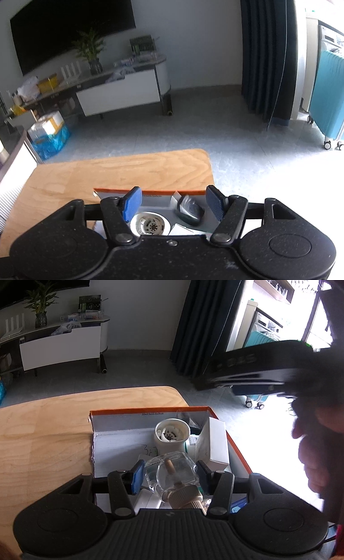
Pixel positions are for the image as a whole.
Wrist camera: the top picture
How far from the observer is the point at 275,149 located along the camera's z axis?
0.877 m

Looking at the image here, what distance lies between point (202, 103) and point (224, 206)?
1.385 metres

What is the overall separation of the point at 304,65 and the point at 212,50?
0.820 m

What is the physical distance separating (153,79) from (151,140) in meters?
0.413

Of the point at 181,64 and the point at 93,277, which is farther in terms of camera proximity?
the point at 181,64

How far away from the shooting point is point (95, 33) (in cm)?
106.5

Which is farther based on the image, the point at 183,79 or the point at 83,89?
the point at 183,79

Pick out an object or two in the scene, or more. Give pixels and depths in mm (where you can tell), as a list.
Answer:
- dark curtain (266,52): 840 mm
- teal suitcase (329,99)
- black charger (190,209)

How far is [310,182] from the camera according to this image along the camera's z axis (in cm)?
65.5

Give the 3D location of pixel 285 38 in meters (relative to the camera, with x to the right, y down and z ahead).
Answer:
(0.682, -0.631, 0.705)

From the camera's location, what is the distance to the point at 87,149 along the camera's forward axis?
112.9 centimetres

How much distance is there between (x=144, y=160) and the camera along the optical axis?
0.408 metres

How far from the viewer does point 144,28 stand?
1195 millimetres

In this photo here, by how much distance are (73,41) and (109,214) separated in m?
1.477

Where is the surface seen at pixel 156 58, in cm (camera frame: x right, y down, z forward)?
(-12.5, -64.4, 121.4)

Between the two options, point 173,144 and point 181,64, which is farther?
point 181,64

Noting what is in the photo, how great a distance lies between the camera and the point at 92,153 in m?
1.084

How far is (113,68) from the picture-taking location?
121.4 centimetres
